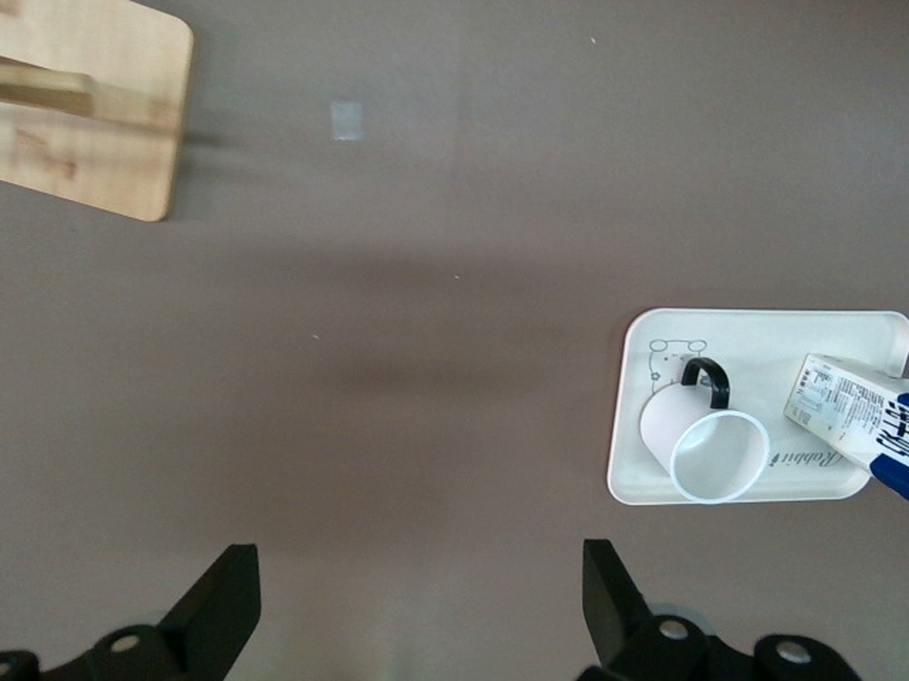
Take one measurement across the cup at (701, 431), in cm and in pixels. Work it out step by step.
True size ≈ 11.9 cm
Edges: (668, 385), (745, 492)
Size in the image = √((745 - 668)² + (492 - 385)²) = 132 px
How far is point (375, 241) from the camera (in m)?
0.49
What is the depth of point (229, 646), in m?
0.13
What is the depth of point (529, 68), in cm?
45.8
